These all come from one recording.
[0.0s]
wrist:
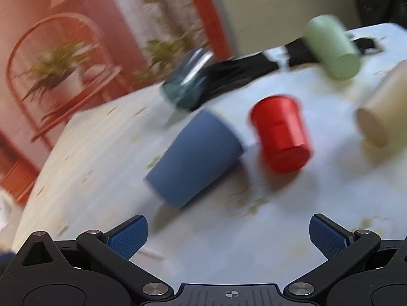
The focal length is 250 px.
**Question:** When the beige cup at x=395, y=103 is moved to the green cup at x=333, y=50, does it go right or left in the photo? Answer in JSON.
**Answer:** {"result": "left"}

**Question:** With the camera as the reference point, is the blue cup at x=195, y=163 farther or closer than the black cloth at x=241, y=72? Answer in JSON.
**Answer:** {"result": "closer"}

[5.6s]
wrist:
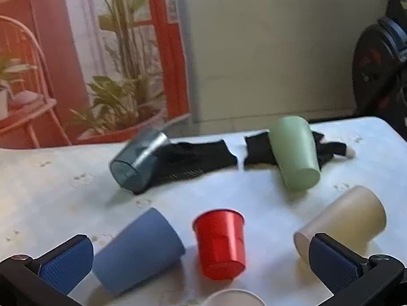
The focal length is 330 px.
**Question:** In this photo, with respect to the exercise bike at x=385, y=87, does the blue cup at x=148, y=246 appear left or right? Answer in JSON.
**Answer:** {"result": "left"}

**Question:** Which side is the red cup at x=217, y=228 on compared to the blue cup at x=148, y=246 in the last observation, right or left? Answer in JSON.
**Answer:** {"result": "right"}

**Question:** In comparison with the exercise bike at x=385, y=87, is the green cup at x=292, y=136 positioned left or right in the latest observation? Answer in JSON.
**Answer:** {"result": "left"}

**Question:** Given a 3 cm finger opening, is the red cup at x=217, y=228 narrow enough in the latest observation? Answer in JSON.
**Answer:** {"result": false}

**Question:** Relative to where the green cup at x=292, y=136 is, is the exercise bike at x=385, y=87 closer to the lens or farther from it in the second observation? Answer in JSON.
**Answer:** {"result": "farther"}

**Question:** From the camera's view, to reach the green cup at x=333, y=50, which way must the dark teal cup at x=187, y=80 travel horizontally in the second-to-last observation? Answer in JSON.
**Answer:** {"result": "right"}

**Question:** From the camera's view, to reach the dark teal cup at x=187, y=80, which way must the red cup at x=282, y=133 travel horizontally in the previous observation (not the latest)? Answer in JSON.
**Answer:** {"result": "left"}

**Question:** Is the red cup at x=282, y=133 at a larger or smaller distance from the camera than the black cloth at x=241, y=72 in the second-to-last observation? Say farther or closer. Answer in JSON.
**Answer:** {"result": "closer"}

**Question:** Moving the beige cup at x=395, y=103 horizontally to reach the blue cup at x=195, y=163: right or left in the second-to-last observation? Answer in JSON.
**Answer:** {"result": "left"}

